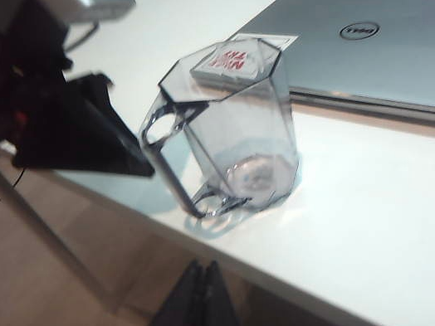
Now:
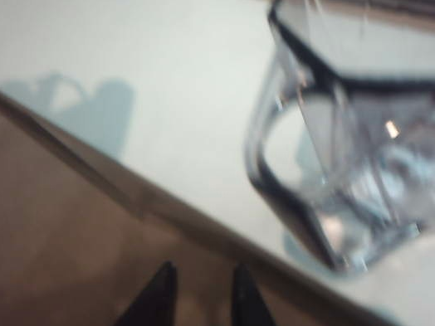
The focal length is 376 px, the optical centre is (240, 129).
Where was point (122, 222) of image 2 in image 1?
[96, 316]
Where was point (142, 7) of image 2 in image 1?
[123, 102]
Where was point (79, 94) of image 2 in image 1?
hidden
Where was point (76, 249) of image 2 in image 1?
out of view
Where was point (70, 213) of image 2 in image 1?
[46, 308]
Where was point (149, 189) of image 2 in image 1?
[110, 208]
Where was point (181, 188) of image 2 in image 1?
[129, 202]
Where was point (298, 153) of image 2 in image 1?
[203, 178]
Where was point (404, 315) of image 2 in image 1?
[240, 250]
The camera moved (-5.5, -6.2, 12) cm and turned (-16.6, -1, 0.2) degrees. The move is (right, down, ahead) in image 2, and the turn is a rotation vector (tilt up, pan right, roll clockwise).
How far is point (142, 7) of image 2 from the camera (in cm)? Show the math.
Same point in image 1: (123, 102)
Lens distortion: small
Corrected for the turn = (123, 102) rotated by (16.6, 1, -0.2) degrees = (122, -12)
Disparity in x = 122 - 142 = -20 px
Pixels from centre = 122 - 240 = -118 px
Depth = (focal length · move right - pixels from centre · move ahead) / disparity = (376 · (-5.5) - (-118) · 12) / (-20) = (-2068 - (-1416)) / (-20) = -652 / (-20) = 32.6 cm
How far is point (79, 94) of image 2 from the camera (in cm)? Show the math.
Same point in image 1: hidden, so can't triangulate
Depth ≈ 27.0 cm
